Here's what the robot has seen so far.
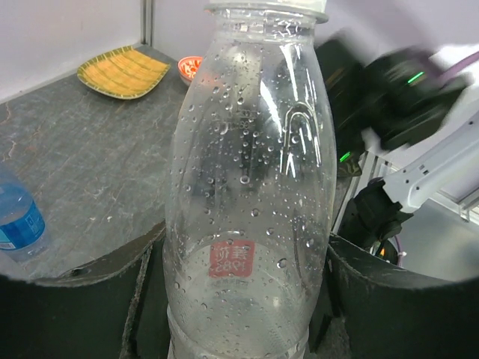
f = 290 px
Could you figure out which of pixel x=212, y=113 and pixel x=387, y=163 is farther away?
pixel x=387, y=163

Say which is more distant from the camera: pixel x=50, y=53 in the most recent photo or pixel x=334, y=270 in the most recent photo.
pixel x=50, y=53 in the most recent photo

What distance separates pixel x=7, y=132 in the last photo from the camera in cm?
54.9 cm

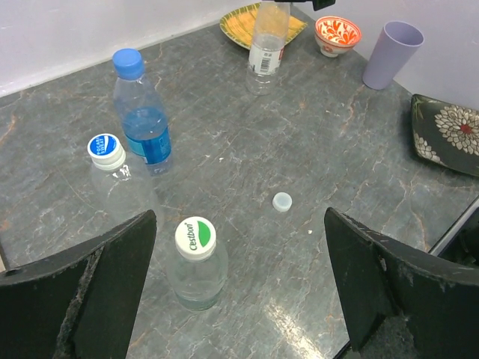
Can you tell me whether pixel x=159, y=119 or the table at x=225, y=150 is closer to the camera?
pixel x=159, y=119

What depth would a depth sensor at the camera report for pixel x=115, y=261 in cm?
10.2 cm

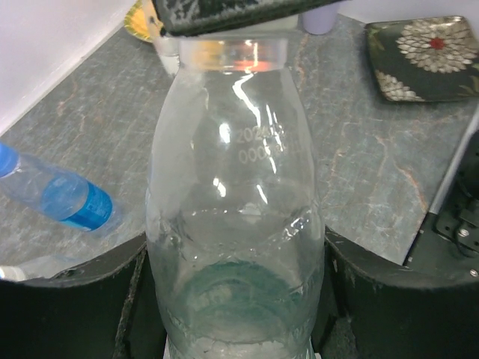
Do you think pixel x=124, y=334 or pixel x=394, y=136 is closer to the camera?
pixel x=124, y=334

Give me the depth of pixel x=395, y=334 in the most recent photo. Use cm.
5.8 cm

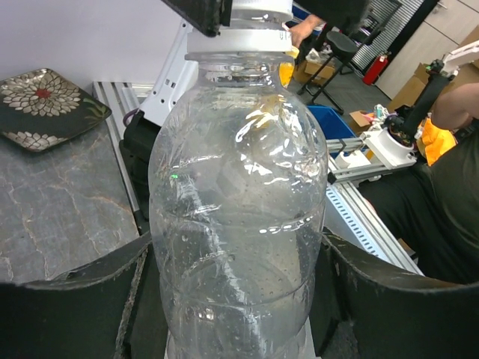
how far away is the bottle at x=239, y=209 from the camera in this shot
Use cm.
7.5 cm

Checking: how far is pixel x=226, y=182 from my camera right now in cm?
7.4 cm

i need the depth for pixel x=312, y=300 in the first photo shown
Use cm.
9.1 cm

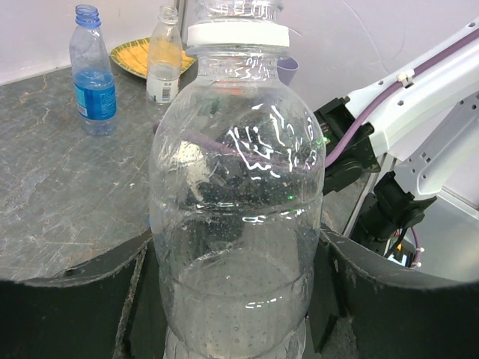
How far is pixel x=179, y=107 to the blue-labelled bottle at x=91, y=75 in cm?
45.6 cm

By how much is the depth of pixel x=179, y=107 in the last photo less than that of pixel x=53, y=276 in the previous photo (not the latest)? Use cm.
32.3 cm

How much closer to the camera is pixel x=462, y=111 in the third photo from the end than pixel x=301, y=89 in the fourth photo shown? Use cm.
249.2 cm

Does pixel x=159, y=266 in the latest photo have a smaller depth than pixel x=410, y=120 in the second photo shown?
yes

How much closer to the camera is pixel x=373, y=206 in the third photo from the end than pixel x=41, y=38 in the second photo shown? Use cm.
10.9 cm

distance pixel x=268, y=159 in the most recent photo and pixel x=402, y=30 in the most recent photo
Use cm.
73.7 cm

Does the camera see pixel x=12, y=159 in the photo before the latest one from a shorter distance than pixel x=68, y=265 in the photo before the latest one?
no

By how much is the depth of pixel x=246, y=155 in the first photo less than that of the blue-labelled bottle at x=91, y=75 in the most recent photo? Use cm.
38.5 cm

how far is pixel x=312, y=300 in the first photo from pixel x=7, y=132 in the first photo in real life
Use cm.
66.8 cm

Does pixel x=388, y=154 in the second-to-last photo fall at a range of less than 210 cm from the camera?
yes

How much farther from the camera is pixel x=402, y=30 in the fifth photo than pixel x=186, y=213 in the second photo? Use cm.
16.4 cm

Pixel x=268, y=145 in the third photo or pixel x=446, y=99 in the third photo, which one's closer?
pixel x=268, y=145 in the third photo

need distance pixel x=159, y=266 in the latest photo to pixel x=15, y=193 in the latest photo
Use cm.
45.9 cm

